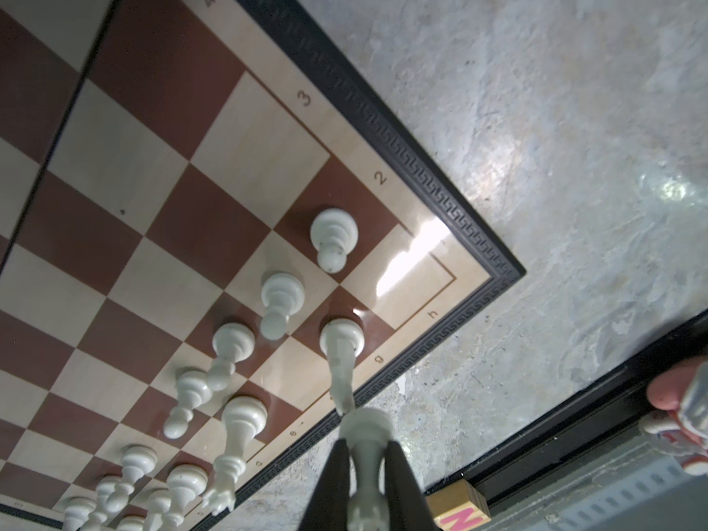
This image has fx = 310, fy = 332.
Of pixel (327, 367) and pixel (251, 93), the camera is closer to pixel (251, 93).
In this image, the depth of pixel (15, 224) is roughly 0.11 m.
Of pixel (679, 154) and pixel (278, 101), the camera is farther from pixel (679, 154).
Pixel (102, 61) sits 0.09 m from the camera.
Looking through the camera, pixel (501, 17) is about 0.10 m away.
The straight-line distance between pixel (327, 367) and pixel (251, 93) is 0.10 m.
